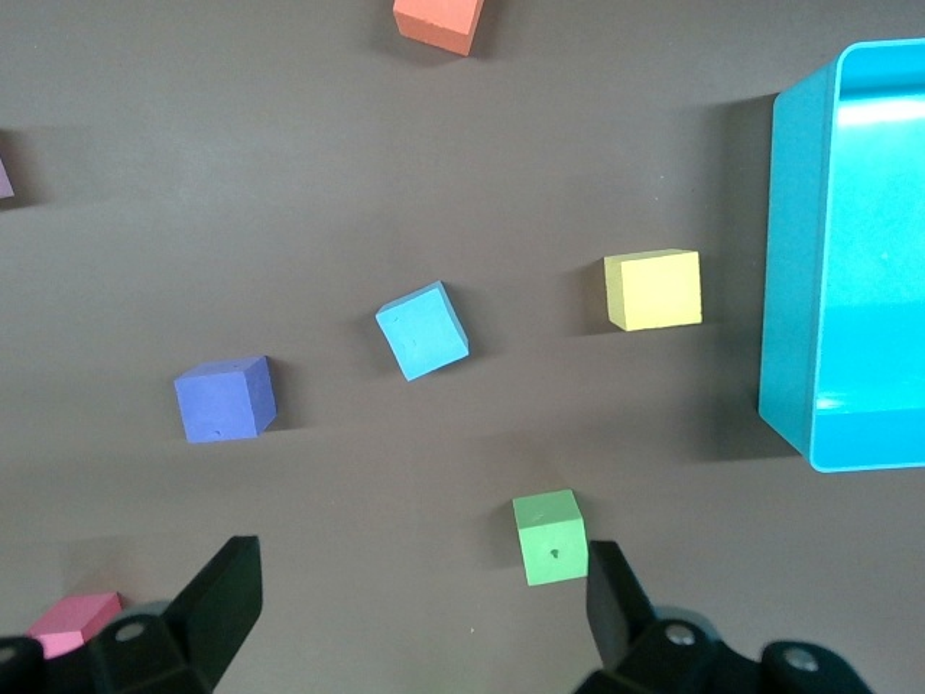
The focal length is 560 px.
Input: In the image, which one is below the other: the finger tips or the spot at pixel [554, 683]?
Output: The spot at pixel [554, 683].
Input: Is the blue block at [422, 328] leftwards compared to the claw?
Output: yes
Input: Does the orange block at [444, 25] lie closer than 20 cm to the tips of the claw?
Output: no
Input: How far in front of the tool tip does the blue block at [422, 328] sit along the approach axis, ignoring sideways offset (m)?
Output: About 0.308 m.
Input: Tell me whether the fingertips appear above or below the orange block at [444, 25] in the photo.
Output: Below.
